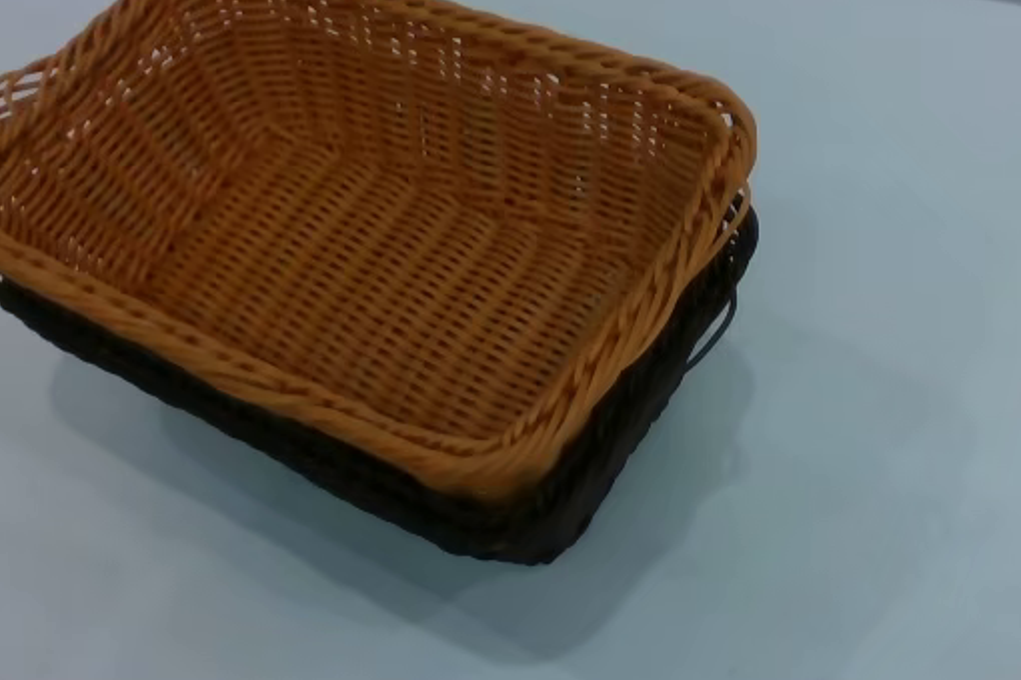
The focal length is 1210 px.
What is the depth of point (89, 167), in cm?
54.6
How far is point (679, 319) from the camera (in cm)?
46.6
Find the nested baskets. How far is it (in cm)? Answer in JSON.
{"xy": [359, 255], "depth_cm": 57.2}
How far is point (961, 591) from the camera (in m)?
0.52
